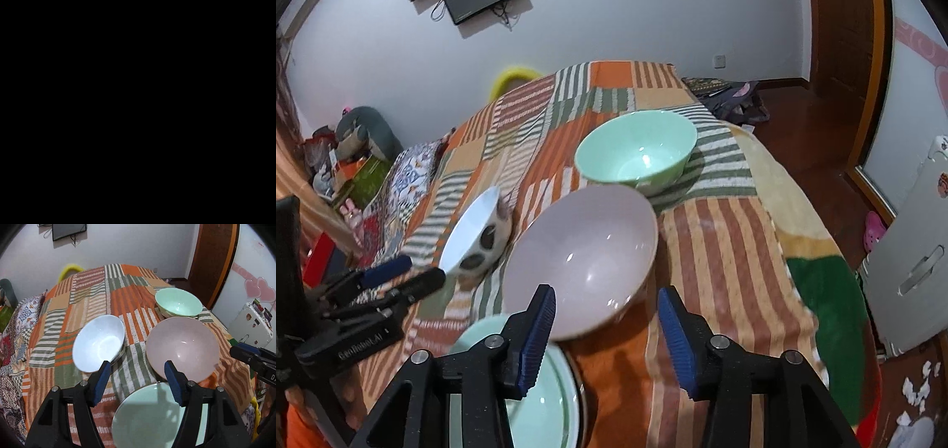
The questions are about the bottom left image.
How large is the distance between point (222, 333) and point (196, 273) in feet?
6.669

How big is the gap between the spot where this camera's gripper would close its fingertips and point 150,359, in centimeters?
6.4

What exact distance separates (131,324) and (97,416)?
0.798 ft

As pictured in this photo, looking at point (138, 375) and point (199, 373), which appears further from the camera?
point (138, 375)

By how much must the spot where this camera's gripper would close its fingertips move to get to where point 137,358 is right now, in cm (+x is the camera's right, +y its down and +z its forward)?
(-0.2, 1.6, 9.4)

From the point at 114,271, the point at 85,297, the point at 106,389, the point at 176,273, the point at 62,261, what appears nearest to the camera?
the point at 106,389

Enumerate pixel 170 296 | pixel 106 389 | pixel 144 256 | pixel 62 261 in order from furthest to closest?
pixel 144 256 > pixel 62 261 > pixel 170 296 > pixel 106 389

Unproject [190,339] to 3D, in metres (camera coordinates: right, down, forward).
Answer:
(0.126, 0.009, 0.237)

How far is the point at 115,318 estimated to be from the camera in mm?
238

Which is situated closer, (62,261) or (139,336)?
(139,336)

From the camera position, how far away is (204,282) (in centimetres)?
153.1

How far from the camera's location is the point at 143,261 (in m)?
1.312

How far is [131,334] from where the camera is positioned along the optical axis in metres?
0.259

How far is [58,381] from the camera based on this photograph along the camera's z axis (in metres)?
0.209

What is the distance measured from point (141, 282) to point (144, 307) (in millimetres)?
230

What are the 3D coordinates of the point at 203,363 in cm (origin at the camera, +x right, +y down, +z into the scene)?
(13.8, 6.0, 18.8)

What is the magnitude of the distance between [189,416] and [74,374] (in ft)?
0.881

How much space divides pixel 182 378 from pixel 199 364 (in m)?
0.154

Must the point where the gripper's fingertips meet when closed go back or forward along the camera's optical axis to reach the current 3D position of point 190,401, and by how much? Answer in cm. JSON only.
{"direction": "back", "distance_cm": 7.8}

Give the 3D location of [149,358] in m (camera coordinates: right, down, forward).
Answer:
(0.020, 0.043, 0.190)

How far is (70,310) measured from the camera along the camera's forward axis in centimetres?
38.2

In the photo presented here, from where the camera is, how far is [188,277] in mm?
1846

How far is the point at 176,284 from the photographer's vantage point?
1.811 m

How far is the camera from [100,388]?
7.6 centimetres

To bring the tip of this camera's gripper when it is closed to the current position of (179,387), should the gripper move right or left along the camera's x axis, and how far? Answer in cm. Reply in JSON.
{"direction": "right", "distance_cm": 3.1}

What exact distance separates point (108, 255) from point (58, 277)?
690mm

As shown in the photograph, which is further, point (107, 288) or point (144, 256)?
point (144, 256)
